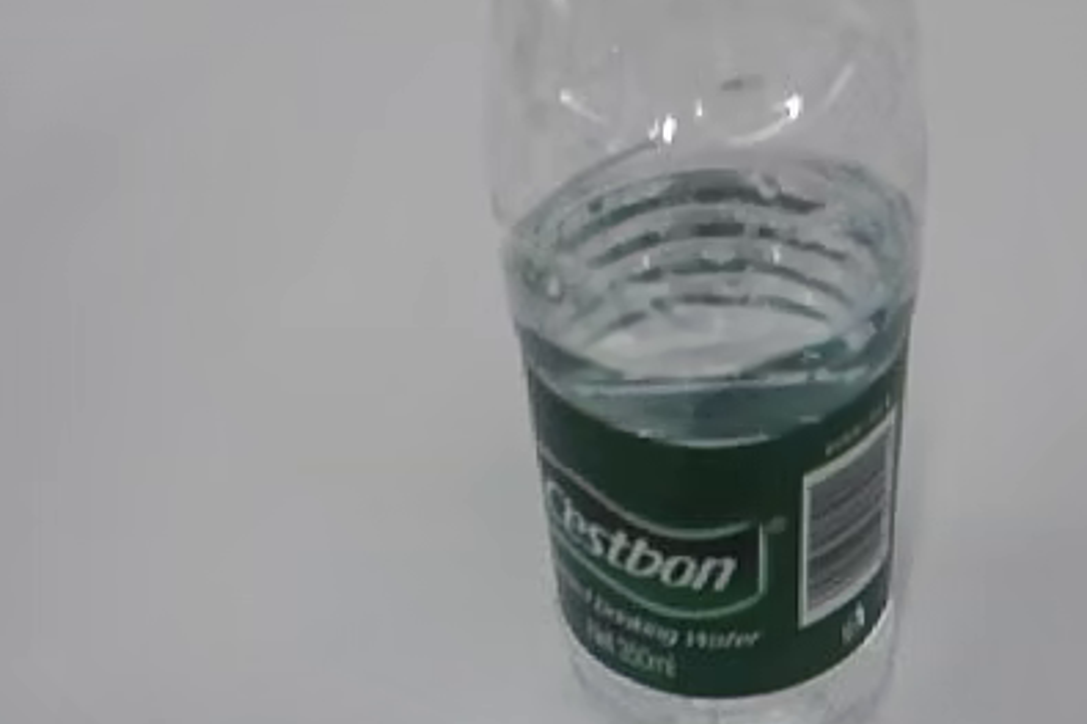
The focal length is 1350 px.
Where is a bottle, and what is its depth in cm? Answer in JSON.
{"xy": [670, 408], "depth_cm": 17.8}
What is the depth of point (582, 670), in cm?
23.0
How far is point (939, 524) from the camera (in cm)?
27.6
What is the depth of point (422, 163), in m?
0.41
